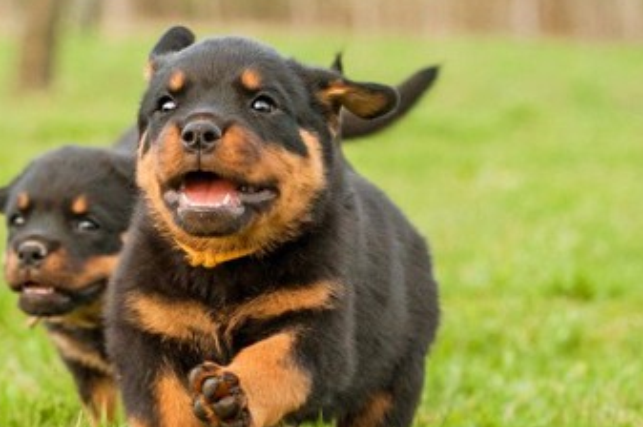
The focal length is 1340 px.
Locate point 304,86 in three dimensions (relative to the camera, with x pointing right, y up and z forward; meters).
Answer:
(-0.05, 0.36, 3.77)

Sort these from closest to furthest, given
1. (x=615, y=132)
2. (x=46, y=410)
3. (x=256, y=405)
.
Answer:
1. (x=256, y=405)
2. (x=46, y=410)
3. (x=615, y=132)

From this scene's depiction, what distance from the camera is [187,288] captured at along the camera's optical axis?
3.56 meters

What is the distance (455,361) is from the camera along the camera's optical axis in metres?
5.81

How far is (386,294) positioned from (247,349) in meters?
0.69

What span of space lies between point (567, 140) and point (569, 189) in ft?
12.3

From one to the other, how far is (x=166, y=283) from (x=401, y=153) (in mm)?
10014

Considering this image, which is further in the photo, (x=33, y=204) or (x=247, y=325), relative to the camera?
(x=33, y=204)

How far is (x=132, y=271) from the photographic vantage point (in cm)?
368

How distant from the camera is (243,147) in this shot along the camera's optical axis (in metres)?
3.43

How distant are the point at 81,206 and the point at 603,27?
158 ft

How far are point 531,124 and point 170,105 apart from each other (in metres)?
13.4

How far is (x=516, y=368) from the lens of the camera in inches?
227

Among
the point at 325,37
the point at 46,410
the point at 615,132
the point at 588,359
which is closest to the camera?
the point at 46,410

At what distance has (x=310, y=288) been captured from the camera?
3.53 m

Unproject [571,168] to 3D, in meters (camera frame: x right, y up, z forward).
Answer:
(2.40, 0.43, 13.16)

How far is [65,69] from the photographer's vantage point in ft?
72.1

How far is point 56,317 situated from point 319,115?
142 centimetres

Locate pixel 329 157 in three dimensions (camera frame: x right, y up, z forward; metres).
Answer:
(0.02, 0.16, 3.76)

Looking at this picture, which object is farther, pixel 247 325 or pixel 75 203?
pixel 75 203

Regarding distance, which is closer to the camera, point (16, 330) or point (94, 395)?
point (94, 395)

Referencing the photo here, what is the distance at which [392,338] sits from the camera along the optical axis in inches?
157

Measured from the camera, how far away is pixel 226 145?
3.40m
